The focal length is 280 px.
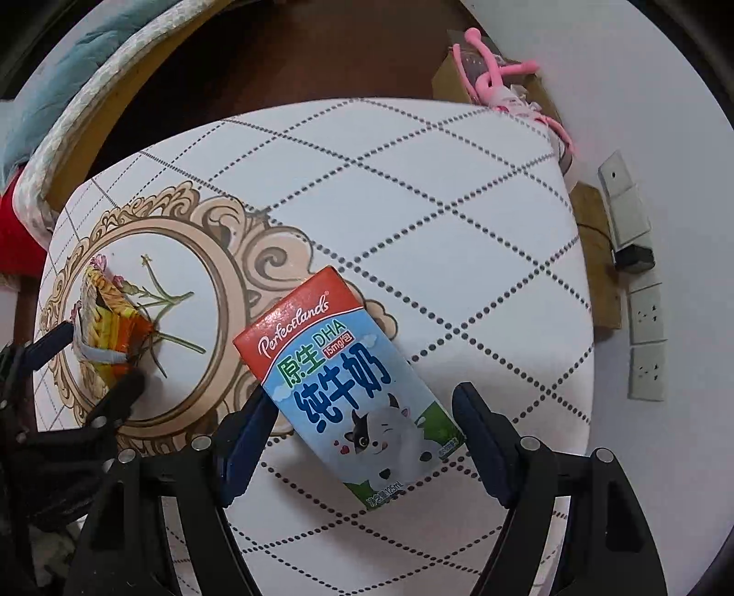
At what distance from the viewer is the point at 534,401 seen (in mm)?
116

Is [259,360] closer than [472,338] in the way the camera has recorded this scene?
Yes

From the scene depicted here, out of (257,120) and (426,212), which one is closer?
(426,212)

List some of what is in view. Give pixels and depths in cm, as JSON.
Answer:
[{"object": "table", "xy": [413, 193], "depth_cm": 14.0}, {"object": "milk box", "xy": [344, 385], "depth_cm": 9.6}]

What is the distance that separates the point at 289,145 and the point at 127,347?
0.524ft

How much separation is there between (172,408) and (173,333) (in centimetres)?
4.5

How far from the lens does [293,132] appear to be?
6.17 inches

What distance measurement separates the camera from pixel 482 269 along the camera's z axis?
0.425ft

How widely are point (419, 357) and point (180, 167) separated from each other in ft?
0.707

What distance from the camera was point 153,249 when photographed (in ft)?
0.498

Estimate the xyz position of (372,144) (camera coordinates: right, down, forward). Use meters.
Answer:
(0.004, -0.100, 0.149)

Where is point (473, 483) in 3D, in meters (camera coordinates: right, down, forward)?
(0.052, 0.084, 0.112)

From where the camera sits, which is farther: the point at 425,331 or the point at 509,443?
the point at 425,331

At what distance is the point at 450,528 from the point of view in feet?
0.360

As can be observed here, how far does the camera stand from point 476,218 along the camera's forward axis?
13.4 centimetres

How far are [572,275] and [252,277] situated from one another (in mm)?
174

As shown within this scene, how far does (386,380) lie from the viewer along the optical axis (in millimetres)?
98

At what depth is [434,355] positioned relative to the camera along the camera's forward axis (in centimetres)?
12.5
